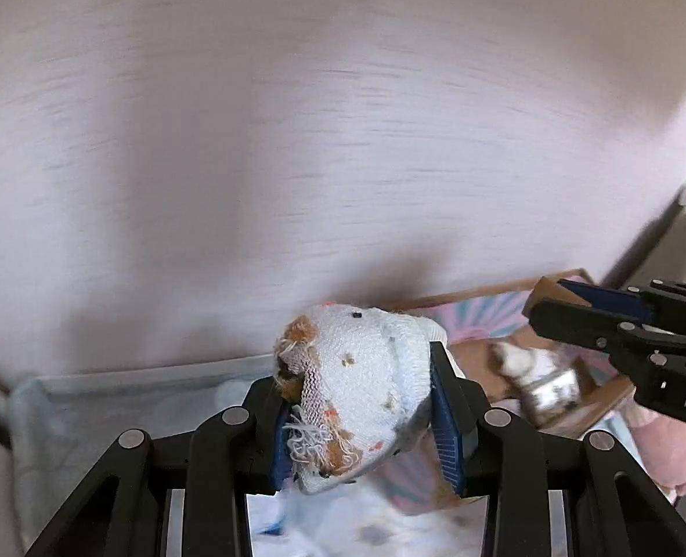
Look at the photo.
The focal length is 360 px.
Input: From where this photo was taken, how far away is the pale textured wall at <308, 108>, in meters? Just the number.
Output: 0.167
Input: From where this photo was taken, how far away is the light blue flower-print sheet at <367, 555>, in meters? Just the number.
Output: 0.261
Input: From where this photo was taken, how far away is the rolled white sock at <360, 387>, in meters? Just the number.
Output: 0.097
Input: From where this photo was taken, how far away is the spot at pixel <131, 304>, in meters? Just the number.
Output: 0.223
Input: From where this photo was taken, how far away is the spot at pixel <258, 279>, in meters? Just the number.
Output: 0.249
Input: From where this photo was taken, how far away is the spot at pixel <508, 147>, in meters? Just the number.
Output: 0.228
